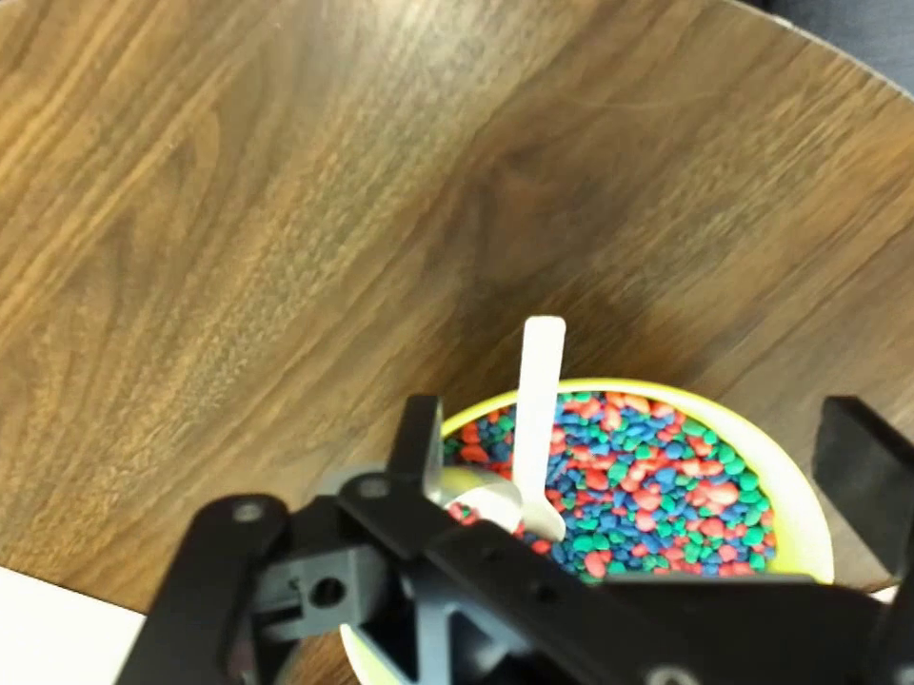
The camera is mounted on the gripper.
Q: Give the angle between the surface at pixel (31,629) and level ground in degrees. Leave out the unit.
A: 90
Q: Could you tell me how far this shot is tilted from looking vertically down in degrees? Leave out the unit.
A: 19
